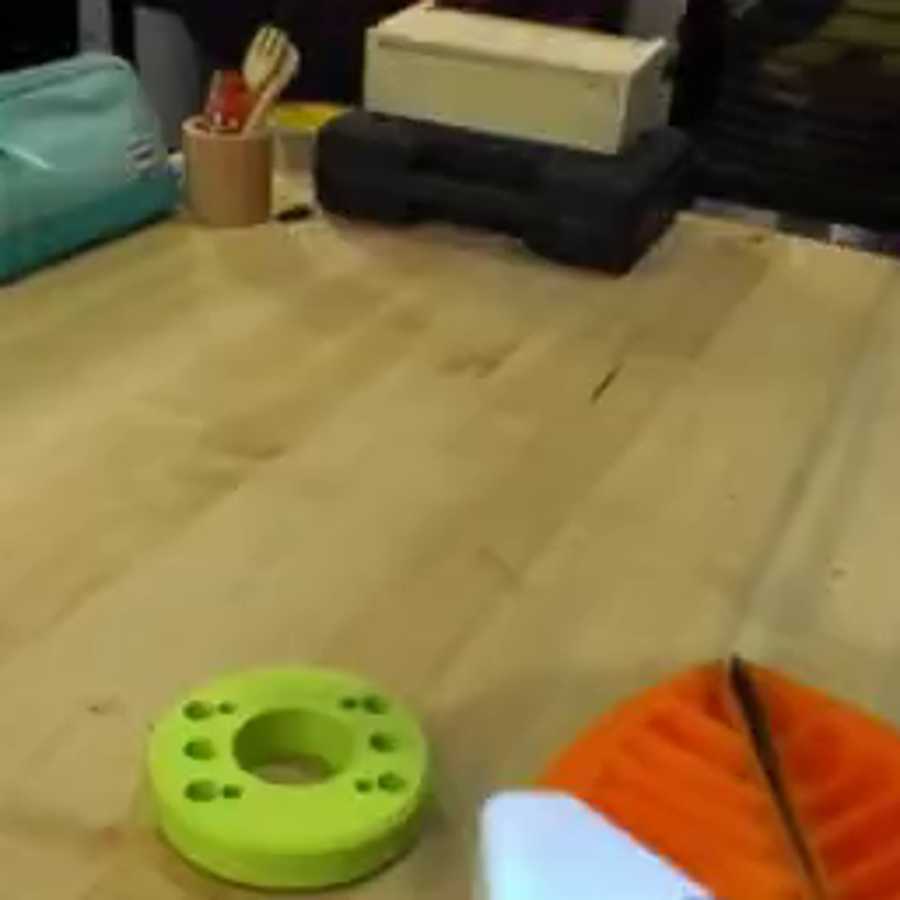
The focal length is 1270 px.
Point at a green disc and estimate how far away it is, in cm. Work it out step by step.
Position in the image: (288, 744)
Endpoints: (152, 779), (425, 779)
Apparent size = 425 - 152 = 273 px
True size ~ 8.2 cm
Distance from the camera = focal length * true size / apparent size = 1270 * 8.2 / 273 = 38.1 cm
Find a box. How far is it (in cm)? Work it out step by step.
Position in the image: (548, 85)
Endpoints: (369, 56), (667, 101)
Apparent size = sqrt((667 - 369)**2 + (101 - 56)**2) = 301 px
True size ~ 21.3 cm
Distance from the camera = focal length * true size / apparent size = 1270 * 21.3 / 301 = 89.9 cm
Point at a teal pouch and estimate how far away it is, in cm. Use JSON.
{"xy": [8, 173], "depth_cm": 75.2}
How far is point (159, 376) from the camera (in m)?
0.657
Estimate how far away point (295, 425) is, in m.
0.624
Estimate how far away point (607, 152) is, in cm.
85.4
